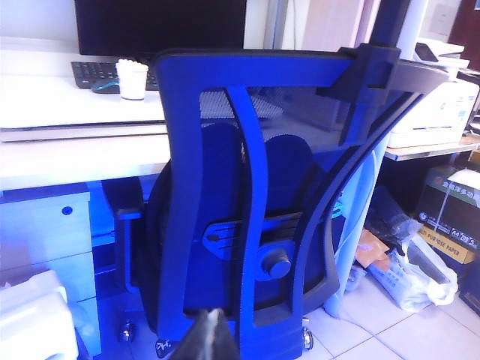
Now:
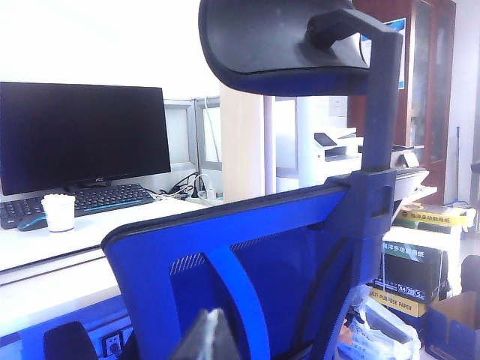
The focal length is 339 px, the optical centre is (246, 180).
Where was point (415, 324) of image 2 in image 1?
[457, 269]
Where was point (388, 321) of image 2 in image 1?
[430, 259]
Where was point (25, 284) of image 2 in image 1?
[96, 142]
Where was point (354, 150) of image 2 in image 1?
[454, 73]
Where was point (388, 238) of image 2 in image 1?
[457, 180]
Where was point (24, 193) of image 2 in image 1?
[98, 56]
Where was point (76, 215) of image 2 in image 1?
[146, 88]
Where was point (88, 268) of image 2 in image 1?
[154, 140]
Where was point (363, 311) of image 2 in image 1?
[406, 245]
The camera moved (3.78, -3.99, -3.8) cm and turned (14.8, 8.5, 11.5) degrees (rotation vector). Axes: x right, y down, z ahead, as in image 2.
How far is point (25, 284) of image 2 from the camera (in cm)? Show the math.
Same point in image 1: (96, 142)
Lens distortion: small
Corrected for the turn = (96, 142) rotated by (-14.8, -8.5, -11.5) degrees = (32, 270)
Shift in y = 270 - 284 = -14 px
Pixels from centre = 270 - 180 = 90 px
Depth = (focal length * move down - pixels from centre * move ahead) / shift = (339 * (-3.99) - 90 * (-3.8)) / (-14) = (-1352.61 - (-342)) / (-14) = -1010.61 / (-14) = 72.2 cm
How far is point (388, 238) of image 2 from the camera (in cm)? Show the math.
Same point in image 1: (457, 180)
Lens distortion: small
Corrected for the turn = (457, 180) rotated by (-14.8, -8.5, -11.5) degrees = (400, 230)
Shift in x = 400 - 388 = 12 px
Pixels from centre = 400 - 246 = 154 px
Depth = (focal length * move right - pixels from centre * move ahead) / shift = (339 * 3.78 - 154 * (-3.8)) / 12 = (1281.42 - (-585.2)) / 12 = 1866.62 / 12 = 155.6 cm
